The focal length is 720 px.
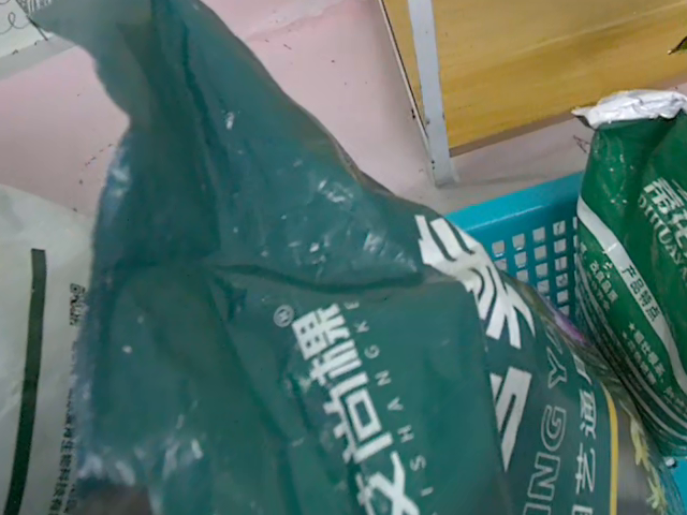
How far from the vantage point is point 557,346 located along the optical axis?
180mm

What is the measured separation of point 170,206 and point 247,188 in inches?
0.55

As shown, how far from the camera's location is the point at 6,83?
1.900 ft

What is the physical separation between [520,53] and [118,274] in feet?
1.232

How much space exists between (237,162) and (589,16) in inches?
15.20

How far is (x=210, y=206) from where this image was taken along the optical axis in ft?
0.478

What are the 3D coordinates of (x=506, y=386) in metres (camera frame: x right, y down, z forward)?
(0.037, 0.026, 0.162)

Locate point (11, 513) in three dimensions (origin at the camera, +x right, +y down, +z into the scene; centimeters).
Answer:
(-7.1, 5.1, 19.4)

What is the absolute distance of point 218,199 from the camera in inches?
5.75

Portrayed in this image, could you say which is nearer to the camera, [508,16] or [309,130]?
[309,130]

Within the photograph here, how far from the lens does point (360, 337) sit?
0.444 feet

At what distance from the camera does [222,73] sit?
0.147 m

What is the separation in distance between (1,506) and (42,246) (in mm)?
69

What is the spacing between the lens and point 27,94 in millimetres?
571

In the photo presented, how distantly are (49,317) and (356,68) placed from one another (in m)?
0.344

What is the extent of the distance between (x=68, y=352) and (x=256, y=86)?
0.104m

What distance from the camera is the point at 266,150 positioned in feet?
0.483

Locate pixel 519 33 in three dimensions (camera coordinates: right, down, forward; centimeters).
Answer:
(11.7, -14.1, 46.1)

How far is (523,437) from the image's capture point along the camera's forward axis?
167 millimetres
